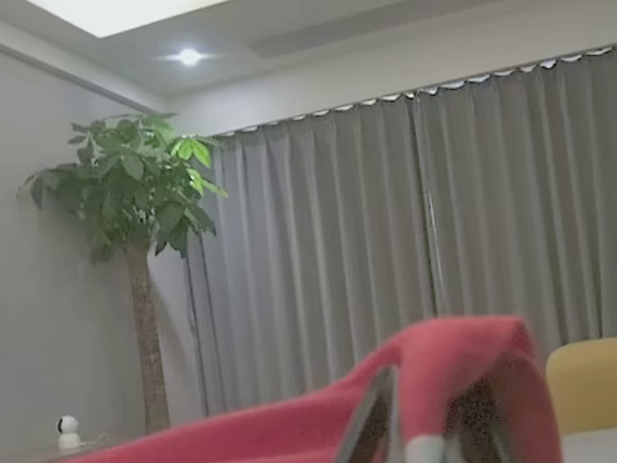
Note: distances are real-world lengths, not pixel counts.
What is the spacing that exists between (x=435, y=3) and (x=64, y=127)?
1.877 m

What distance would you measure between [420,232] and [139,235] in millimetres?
1387

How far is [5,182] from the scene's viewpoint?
3304 mm

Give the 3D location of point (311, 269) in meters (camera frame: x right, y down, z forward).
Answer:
(0.021, 0.215, 4.055)

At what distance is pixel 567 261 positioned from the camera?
11.442 ft

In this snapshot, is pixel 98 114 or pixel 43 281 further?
pixel 98 114

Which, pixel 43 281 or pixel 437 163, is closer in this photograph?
pixel 43 281

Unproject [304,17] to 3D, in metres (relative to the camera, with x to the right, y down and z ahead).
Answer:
(-0.006, -1.052, 3.829)

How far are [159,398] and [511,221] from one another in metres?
1.930

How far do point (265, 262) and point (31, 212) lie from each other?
4.104ft

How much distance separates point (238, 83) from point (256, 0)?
2.574 feet

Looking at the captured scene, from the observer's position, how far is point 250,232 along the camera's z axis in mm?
4234

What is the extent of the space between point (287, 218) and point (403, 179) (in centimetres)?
69.1

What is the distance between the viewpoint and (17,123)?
3445mm

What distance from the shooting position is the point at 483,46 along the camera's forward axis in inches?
148.76

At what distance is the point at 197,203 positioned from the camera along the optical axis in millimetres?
3517

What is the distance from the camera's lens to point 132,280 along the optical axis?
3.705 meters

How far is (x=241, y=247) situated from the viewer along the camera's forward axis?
13.916 feet

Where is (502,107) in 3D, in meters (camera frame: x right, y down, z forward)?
(0.986, -0.632, 3.720)

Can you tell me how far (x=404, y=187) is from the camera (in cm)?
388.8
